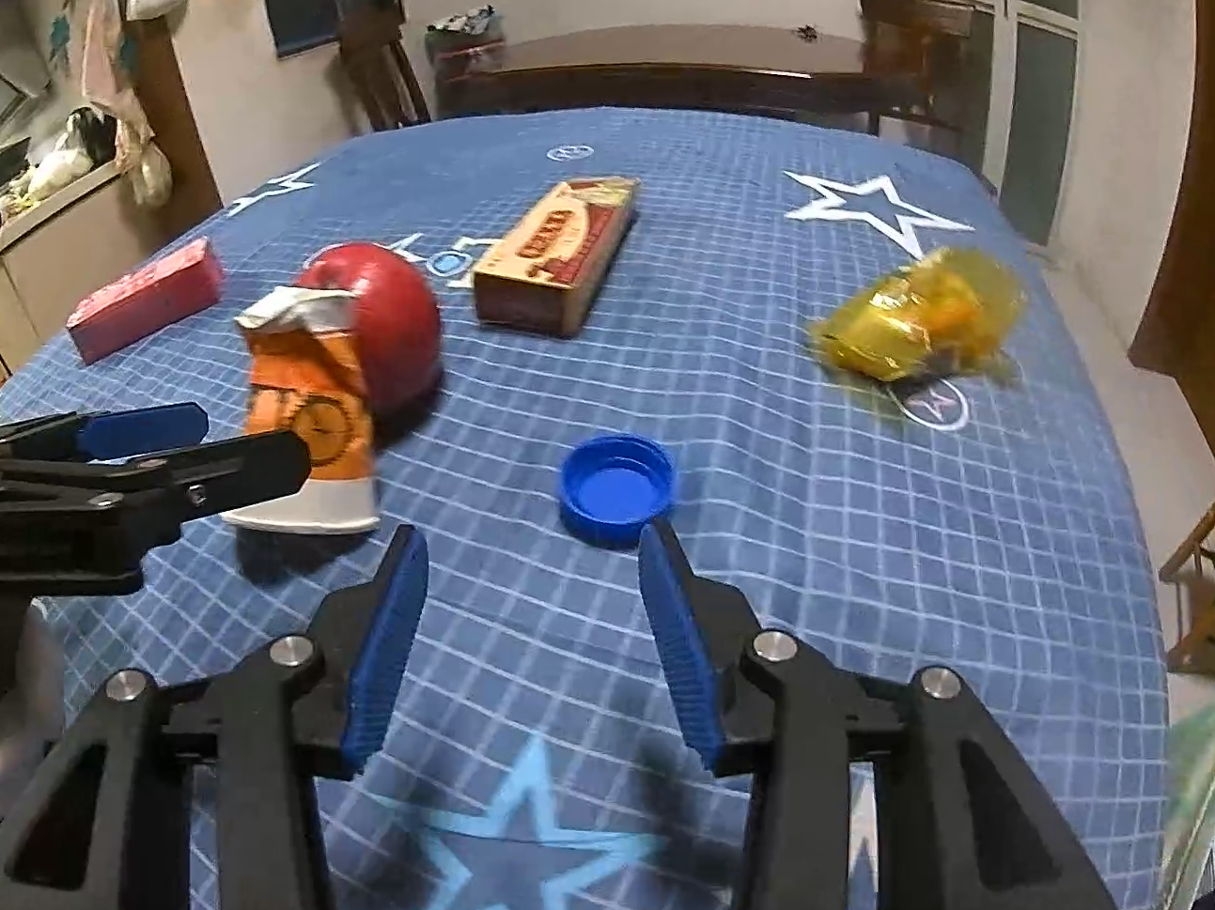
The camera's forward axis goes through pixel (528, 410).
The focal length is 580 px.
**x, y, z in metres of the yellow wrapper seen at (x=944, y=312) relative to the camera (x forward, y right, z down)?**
(0.195, 0.169, -0.037)

